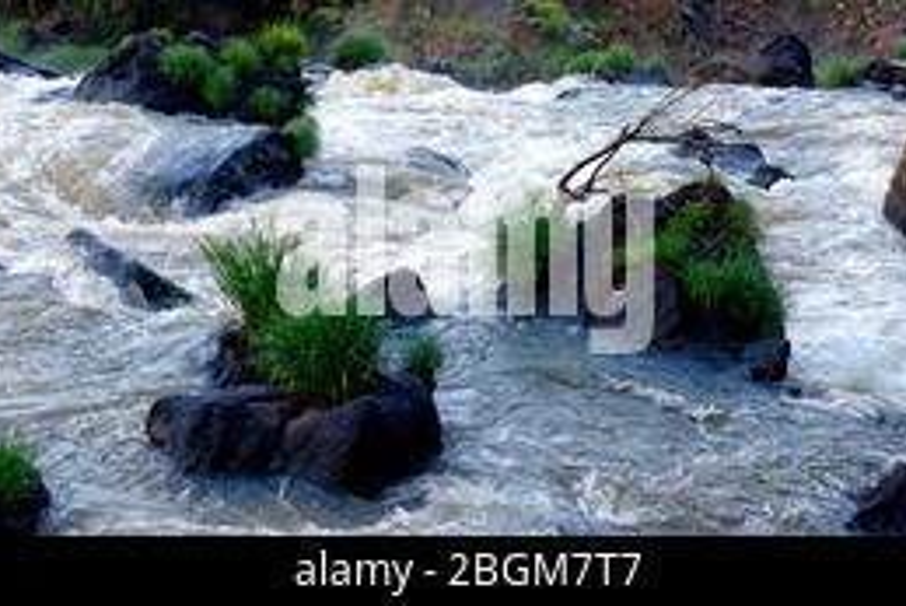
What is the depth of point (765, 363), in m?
12.000
